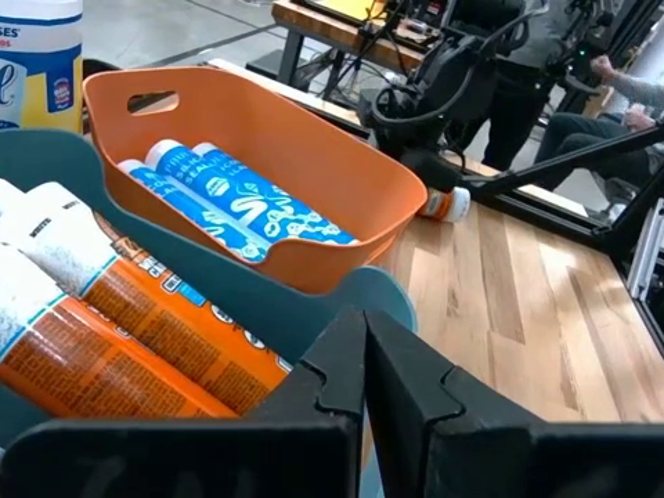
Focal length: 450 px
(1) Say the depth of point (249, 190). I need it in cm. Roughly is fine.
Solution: approximately 44 cm
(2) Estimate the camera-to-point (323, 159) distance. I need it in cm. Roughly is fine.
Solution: approximately 50 cm
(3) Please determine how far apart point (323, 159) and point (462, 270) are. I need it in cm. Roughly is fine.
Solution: approximately 23 cm
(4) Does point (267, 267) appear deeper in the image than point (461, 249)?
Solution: no
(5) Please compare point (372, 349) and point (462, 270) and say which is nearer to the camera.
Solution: point (372, 349)
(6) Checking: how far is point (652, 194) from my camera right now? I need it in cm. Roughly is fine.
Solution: approximately 69 cm
